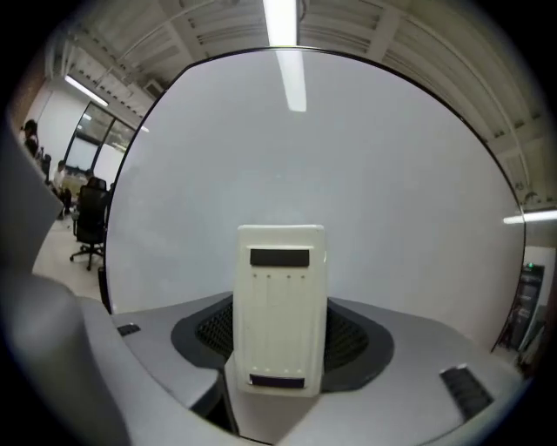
camera range to the spot at column 282, row 264 ... 7 cm
range to the spot at column 286, row 335 ... 6 cm
3D dist the spot at column 295, row 313 to the spot at column 270, row 270 ... 3 cm
the spot at column 270, row 270 z-depth ... 7 cm
3D dist the spot at column 282, row 264 to the spot at column 286, row 335 ... 4 cm
